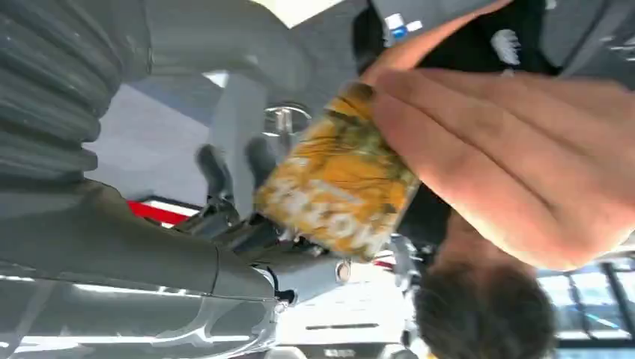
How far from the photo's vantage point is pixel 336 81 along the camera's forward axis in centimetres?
200.5

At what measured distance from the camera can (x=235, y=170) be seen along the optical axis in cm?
139.5

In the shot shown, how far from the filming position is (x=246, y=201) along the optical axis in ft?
4.489
